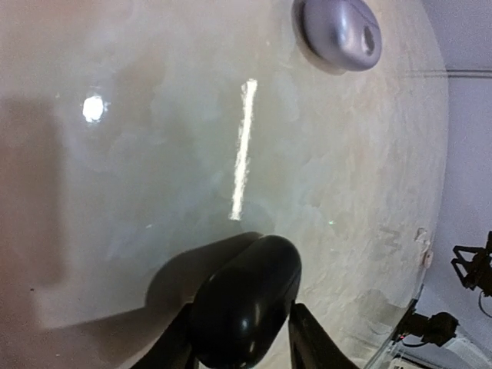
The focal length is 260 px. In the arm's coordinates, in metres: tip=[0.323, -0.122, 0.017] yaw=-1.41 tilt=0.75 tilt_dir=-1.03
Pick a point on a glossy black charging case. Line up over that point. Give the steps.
Glossy black charging case: at (246, 300)
Spot straight below the gripper: (244, 316)
Offset right in the image ≈ -0.012 m
Offset up in the image ≈ 0.020 m
Image right, in the arm's axes = (cos(yaw), sin(yaw)) = (cos(-1.41), sin(-1.41)) = (0.160, -0.987)
Image up, in the arm's axes = (-sin(yaw), cos(yaw)) = (0.987, 0.160)
Move = offset right × image right + offset up × image up = -0.012 × (0.160, -0.987) + 0.020 × (0.987, 0.160) = (0.018, 0.015) m
Goal = tip + move = (0.323, -0.122) + (0.018, 0.015) = (0.341, -0.107) m
Distance to move = √(0.018² + 0.015²) = 0.023 m
Lined up before the move (within 0.02 m)? 0.023 ≥ 0.02, so no
